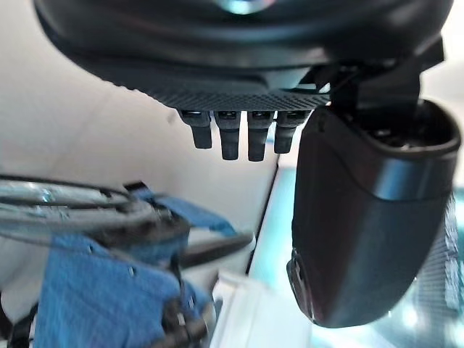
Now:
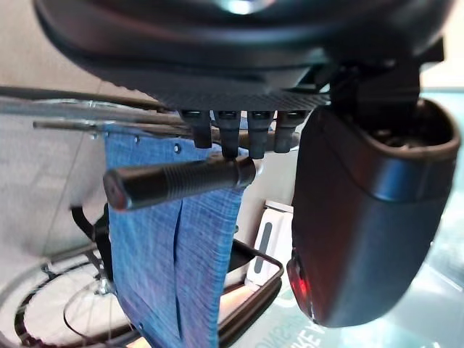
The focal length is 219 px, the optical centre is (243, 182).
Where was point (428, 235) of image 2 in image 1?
on the gripper
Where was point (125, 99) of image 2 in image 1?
[82, 207]
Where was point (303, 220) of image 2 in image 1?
on the gripper
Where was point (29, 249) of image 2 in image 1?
out of view
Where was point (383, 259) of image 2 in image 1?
on the gripper
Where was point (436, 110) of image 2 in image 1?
on the gripper
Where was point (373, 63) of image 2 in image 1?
on the gripper
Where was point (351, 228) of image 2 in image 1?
on the gripper
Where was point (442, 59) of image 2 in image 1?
on the gripper
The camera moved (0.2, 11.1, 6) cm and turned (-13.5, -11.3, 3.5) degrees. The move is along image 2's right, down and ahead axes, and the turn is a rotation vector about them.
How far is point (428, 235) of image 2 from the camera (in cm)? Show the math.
Same point in image 1: it moves with the camera, so can't triangulate
Depth ≈ 6.0 cm
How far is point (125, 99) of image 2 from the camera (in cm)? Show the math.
Same point in image 1: (82, 207)
Lens distortion: small
Corrected for the turn = (82, 207) rotated by (13.5, 11.3, -3.5) degrees = (141, 163)
Parallax in y = 163 - 99 = 64 px
Pixels from centre = 163 - 182 = -19 px
Depth = (focal length × move down - pixels from centre × move ahead) / parallax = (219 × 11.1 - (-19) × 6) / 64 = (2430.9 - (-114)) / 64 = 2544.9 / 64 = 39.8 cm
